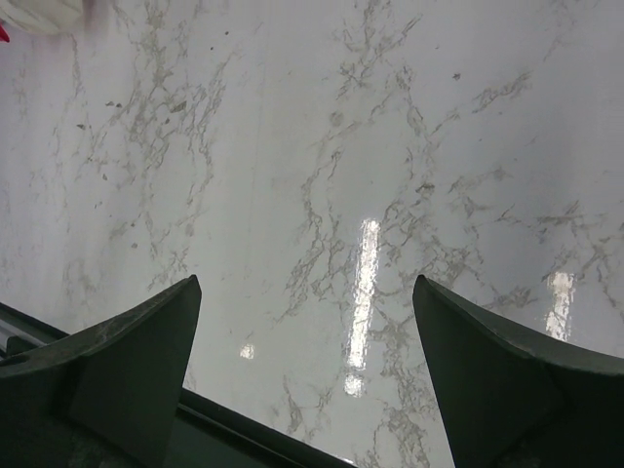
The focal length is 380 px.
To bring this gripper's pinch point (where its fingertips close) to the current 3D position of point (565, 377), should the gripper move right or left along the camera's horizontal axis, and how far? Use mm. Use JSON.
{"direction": "right", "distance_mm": 43}

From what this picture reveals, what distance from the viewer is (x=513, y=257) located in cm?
25.3

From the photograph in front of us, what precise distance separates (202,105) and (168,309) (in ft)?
1.070

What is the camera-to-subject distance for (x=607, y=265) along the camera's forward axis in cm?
22.7

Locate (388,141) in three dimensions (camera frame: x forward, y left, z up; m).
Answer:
(0.296, -0.061, 0.072)

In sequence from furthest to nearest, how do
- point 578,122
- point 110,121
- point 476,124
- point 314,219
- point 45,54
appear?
1. point 45,54
2. point 110,121
3. point 314,219
4. point 476,124
5. point 578,122

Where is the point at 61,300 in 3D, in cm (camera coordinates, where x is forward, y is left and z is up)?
(52.7, 34.6, -9.2)

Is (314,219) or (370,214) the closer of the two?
(370,214)

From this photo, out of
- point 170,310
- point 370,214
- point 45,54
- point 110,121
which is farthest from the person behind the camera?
point 45,54

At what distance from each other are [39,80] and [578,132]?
0.677 m

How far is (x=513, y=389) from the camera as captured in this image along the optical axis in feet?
0.253

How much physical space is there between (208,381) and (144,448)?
309 mm

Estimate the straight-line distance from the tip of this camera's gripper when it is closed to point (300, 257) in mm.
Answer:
186

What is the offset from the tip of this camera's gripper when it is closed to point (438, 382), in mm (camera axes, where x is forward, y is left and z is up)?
(-26, -44, -27)

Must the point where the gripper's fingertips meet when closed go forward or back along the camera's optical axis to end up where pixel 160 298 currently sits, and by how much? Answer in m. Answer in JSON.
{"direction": "back", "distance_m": 0.029}

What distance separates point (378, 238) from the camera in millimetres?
299

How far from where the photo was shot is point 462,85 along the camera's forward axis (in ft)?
0.883

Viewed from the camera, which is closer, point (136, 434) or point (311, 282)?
point (136, 434)

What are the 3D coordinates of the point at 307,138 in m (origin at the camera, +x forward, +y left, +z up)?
(0.332, 0.002, 0.084)

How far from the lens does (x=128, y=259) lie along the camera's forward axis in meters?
0.454

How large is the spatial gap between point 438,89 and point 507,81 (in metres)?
0.046

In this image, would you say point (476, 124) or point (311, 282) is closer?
point (476, 124)

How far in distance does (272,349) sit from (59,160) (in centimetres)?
42.2

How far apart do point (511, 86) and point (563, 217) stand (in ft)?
0.308

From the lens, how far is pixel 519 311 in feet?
0.822

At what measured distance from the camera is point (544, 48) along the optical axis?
245 mm

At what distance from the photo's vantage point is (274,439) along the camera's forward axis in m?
0.350
